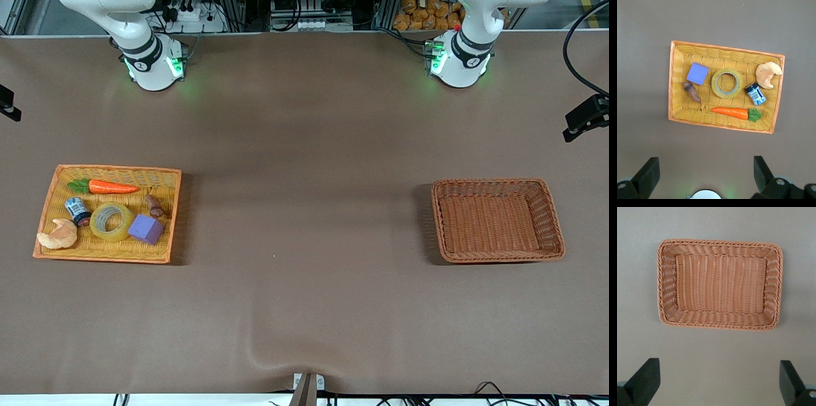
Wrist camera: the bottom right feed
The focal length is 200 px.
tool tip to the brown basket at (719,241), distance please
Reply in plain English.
Distance from the fingertips to the brown basket at (719,241): 44.0 cm.
